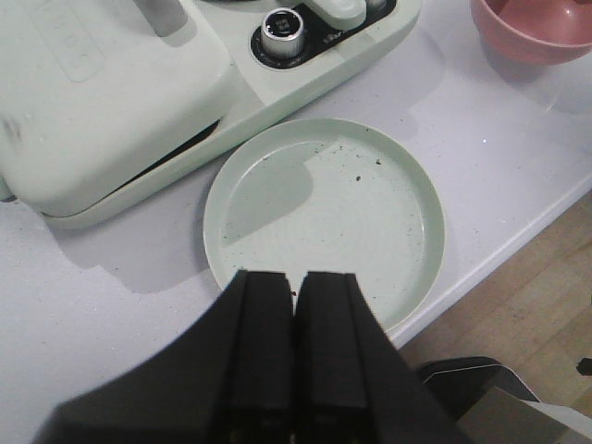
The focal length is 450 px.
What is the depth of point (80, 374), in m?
0.323
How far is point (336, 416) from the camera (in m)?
0.070
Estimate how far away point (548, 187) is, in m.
0.383
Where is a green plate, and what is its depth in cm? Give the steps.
Location: (319, 194)
Opposite edges: (213, 185), (443, 244)
Span in the image = √((443 − 213)² + (244 − 185)²) = 237 px
Physical span ≈ 18.3 cm
Distance = focal length × physical span / span in the image = 450 × 18.3 / 237 = 34.7 cm
